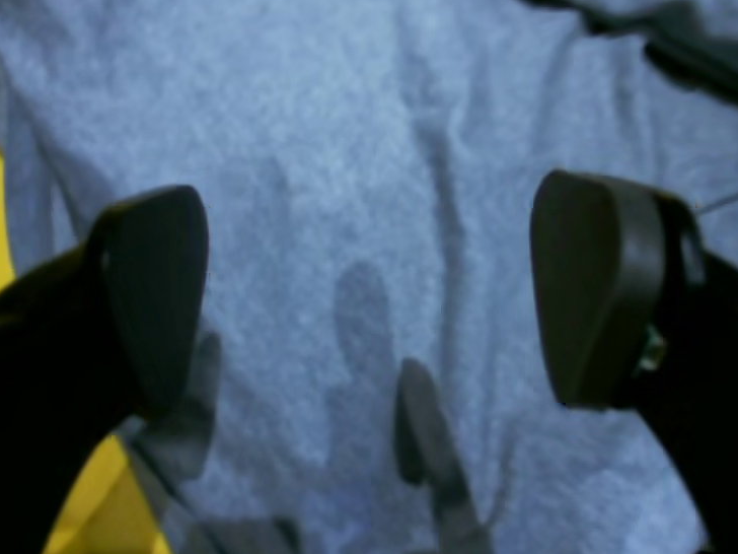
Can you tell how much farther the camera is from pixel (460, 145) than from pixel (659, 348)?
7.1 inches.
Estimate the real-world distance between pixel (429, 3) and the heather-grey t-shirt near (371, 117).
3.0 inches.
need distance pixel (460, 145) to pixel (540, 358)
4.1 inches.
What's the distance to the heather-grey t-shirt near (371, 117) from the camera position?
10.0 inches.
More than 27 inches between the camera and pixel (429, 3)?
No.
Could you estimate how far pixel (127, 99) is from the camera?
9.1 inches.
What's the camera depth reading for pixel (540, 358)?
9.5 inches.
I want to know how far pixel (127, 99) is from pixel (186, 77).
1.1 inches.
